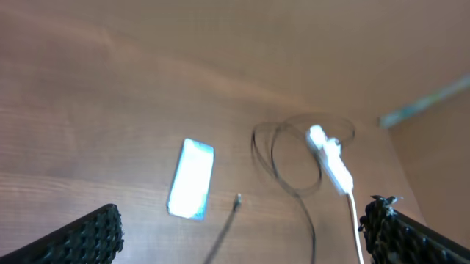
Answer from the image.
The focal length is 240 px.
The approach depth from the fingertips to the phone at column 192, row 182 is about 0.33 m.
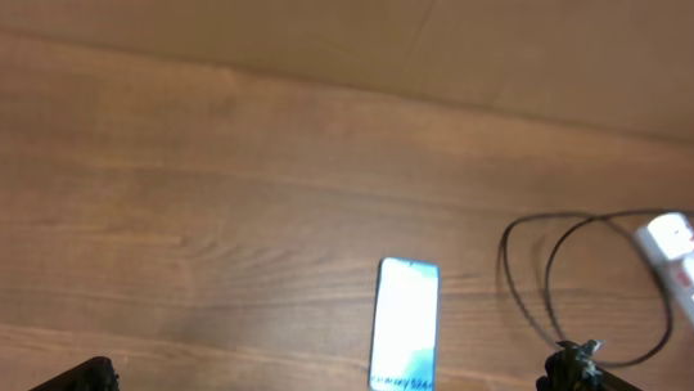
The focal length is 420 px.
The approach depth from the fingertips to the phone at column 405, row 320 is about 0.33 m.
